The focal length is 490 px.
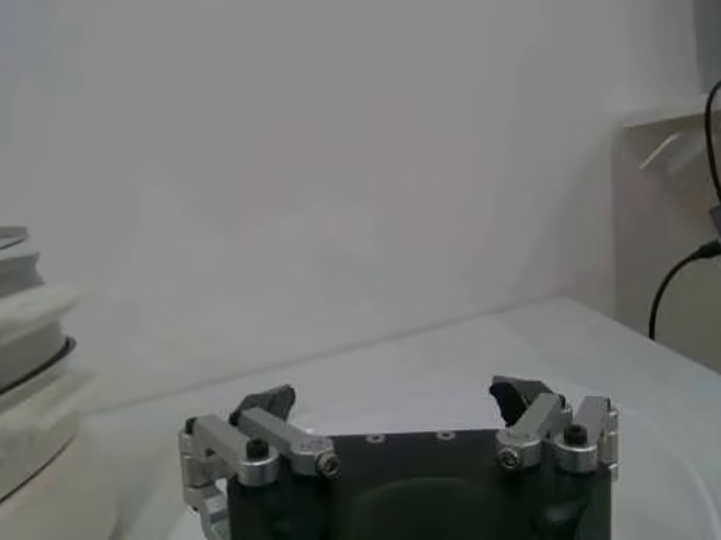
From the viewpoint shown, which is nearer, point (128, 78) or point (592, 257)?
point (128, 78)

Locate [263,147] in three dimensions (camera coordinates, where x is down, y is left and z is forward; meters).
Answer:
(-0.149, 0.118, 0.595)

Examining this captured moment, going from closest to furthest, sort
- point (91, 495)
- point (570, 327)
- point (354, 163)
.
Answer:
point (91, 495) < point (570, 327) < point (354, 163)

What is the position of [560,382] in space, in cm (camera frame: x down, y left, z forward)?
(10.1, -17.9, 42.7)

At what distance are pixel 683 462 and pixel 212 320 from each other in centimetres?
53.5

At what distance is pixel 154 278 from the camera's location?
623mm

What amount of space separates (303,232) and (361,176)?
10.2cm

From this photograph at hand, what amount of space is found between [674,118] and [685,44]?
5.98 inches

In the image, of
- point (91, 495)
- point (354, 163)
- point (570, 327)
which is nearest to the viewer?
point (91, 495)

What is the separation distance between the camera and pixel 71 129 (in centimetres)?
58.2

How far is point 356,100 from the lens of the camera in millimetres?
590

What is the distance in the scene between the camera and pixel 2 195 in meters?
0.588

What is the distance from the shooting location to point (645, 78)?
0.601 meters

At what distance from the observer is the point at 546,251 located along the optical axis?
0.643 meters

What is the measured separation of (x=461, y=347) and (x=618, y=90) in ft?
1.243

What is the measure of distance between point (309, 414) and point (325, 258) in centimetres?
21.8

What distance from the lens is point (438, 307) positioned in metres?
0.652

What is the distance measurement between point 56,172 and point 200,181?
17.1 cm

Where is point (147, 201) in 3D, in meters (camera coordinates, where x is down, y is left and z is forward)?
(-0.084, 0.262, 0.600)

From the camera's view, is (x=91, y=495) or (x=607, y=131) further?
(x=607, y=131)

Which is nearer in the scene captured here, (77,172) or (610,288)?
(77,172)

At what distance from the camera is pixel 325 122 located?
59.3 cm

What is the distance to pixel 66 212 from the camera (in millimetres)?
596
